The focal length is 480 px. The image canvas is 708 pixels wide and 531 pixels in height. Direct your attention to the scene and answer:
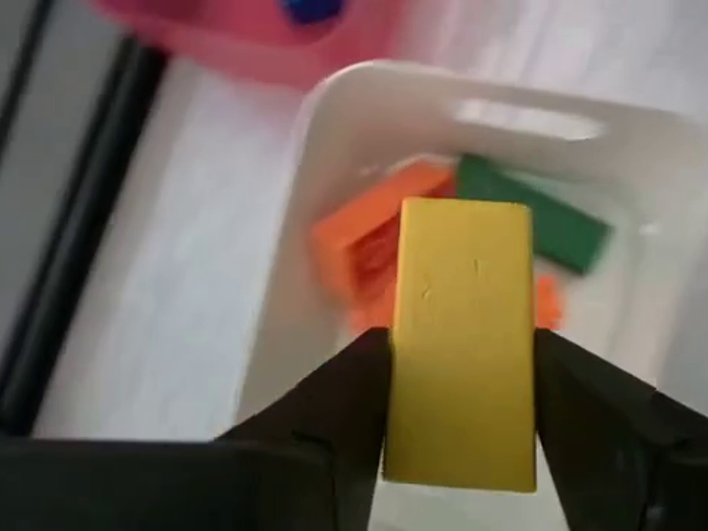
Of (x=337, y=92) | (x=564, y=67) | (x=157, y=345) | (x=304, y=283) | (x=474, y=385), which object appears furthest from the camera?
(x=157, y=345)

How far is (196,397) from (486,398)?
217mm

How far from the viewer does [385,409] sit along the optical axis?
95mm

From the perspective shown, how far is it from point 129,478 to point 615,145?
0.174 metres

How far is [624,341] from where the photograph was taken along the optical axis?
20.4 centimetres

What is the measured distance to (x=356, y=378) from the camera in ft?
0.258

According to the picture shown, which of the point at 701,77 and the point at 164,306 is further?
the point at 164,306

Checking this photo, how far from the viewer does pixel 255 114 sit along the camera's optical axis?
0.270m

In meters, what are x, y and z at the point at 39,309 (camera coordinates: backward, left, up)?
(-0.288, 0.178, -0.025)

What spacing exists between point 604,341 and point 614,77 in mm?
123

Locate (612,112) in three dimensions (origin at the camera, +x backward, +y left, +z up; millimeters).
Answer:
(-143, -82, 48)

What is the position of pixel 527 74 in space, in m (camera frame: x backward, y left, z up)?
(-0.225, -0.084, 0.093)

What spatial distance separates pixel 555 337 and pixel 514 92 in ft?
0.299

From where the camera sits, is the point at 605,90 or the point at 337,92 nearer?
the point at 337,92

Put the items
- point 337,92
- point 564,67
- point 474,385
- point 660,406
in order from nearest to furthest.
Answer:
point 660,406, point 474,385, point 337,92, point 564,67

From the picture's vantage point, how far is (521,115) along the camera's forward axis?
0.551ft

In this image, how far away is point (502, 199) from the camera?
20.8 cm

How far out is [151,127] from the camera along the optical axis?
291mm

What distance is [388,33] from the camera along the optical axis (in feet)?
0.781

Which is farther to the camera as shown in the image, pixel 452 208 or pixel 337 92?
pixel 337 92

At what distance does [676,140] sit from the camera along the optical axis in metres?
0.141

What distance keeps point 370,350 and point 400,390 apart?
0.033ft

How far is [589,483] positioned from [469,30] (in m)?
0.225
